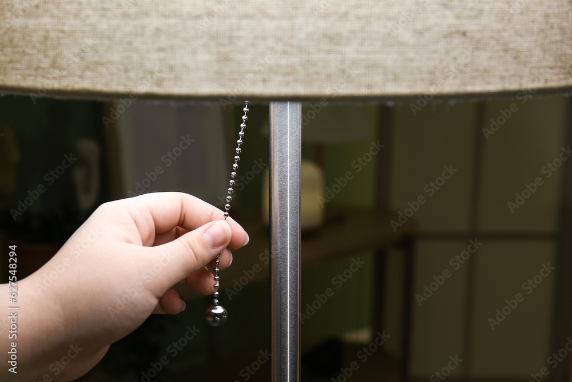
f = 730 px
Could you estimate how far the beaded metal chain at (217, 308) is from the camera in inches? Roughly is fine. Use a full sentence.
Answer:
In this image, the depth of the beaded metal chain at (217, 308) is roughly 18 inches.
